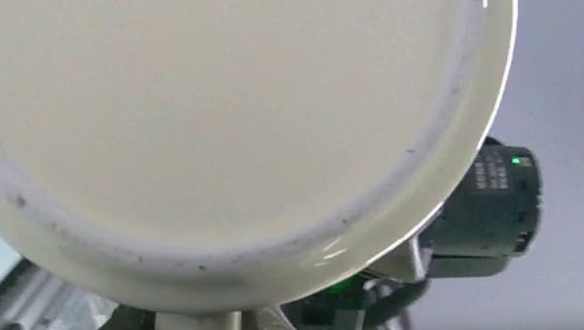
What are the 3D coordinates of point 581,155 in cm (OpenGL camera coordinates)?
(32.5, 0.8, -70.5)

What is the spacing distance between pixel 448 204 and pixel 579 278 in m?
0.577

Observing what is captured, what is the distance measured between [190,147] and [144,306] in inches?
1.10

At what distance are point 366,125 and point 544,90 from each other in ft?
2.092

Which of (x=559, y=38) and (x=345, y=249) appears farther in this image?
(x=559, y=38)

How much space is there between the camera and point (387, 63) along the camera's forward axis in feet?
0.336

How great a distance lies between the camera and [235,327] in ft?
0.352

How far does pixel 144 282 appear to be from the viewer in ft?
0.299

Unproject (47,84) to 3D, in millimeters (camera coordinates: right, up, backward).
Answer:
(-42, 14, -96)

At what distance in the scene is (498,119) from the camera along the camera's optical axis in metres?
0.695

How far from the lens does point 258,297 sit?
0.095 metres

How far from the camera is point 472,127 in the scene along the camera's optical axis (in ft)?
0.335

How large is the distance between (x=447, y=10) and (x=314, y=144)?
0.032m

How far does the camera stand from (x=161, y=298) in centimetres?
9.3

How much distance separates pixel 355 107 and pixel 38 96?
5.4cm

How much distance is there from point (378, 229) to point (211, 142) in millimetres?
31

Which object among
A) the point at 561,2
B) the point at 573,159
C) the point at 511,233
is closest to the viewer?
the point at 511,233

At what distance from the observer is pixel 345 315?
311 millimetres

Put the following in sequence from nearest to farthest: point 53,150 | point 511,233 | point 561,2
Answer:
point 53,150 < point 511,233 < point 561,2

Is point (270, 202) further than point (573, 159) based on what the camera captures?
No

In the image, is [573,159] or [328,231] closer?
[328,231]

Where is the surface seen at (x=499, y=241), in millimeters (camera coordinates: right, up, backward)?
(96, -37, -283)

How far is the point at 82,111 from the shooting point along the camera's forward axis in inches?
3.76
